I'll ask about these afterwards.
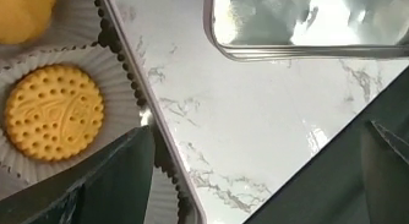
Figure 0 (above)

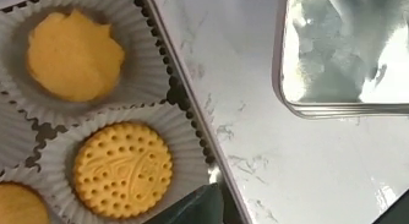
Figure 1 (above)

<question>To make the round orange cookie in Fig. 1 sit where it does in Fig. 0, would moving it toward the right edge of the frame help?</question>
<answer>No.</answer>
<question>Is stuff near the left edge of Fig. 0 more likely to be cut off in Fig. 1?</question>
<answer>No.</answer>
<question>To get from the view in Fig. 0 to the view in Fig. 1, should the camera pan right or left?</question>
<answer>Left.</answer>
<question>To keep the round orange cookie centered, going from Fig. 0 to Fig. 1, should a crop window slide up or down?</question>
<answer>Down.</answer>
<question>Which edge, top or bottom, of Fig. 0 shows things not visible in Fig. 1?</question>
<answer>Bottom.</answer>
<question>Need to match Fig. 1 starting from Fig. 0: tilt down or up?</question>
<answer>Up.</answer>
